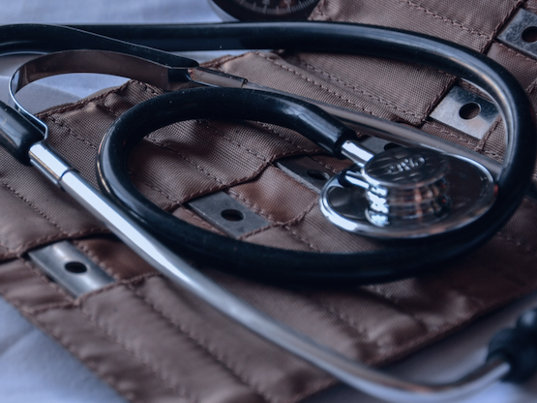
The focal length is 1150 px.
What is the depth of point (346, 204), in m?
0.317
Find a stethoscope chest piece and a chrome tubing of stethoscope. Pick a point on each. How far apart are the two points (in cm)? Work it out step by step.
Stethoscope chest piece: pixel (408, 194), depth ≈ 29.7 cm
Chrome tubing of stethoscope: pixel (246, 312), depth ≈ 27.9 cm
Gap across the image ≈ 5.3 cm
Depth gap = 29.7 - 27.9 = 1.8 cm
Straight-line distance = √(gap across the image² + depth gap²) = √(5.3² + 1.8²) = 5.6 cm
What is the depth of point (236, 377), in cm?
27.9
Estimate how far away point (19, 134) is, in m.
0.332
